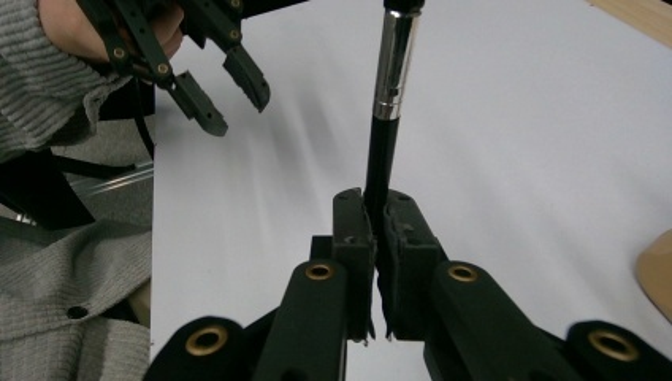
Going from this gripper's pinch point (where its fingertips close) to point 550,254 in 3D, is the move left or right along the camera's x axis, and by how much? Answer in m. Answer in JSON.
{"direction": "right", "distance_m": 0.133}

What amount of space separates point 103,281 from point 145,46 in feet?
0.820

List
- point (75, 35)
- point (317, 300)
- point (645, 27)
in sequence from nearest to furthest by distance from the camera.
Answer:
point (317, 300) < point (75, 35) < point (645, 27)

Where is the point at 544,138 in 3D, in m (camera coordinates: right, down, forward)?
(0.172, -0.043, 0.280)

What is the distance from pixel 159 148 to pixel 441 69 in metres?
0.298

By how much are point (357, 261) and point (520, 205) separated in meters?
0.214

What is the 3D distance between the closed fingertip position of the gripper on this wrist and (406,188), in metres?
0.167

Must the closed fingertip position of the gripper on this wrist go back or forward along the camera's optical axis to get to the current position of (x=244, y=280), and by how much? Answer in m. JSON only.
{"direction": "forward", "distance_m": 0.135}

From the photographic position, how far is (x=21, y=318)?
0.270 m

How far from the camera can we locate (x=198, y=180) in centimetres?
31.2

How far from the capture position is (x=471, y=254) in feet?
0.760

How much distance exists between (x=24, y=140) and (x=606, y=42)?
0.565m

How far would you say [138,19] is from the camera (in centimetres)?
19.5

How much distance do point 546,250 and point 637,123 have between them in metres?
0.150

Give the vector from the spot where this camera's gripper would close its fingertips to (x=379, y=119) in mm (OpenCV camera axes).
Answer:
(1, -25, -32)

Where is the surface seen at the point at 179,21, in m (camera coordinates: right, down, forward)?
(-0.108, -0.119, 0.239)

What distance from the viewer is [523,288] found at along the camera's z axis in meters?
0.214

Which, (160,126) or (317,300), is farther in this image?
(160,126)

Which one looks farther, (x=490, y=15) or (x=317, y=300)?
(x=490, y=15)

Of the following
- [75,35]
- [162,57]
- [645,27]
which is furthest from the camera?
[645,27]

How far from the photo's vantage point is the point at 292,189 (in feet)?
0.947

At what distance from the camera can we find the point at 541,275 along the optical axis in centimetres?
21.7

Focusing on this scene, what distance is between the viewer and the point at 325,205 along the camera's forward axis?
274 mm

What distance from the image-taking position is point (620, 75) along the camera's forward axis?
310mm

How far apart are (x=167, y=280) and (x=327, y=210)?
0.132m

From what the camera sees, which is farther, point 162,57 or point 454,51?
point 454,51

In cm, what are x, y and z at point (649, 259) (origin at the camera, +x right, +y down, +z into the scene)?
(18.0, 3.9, 19.5)
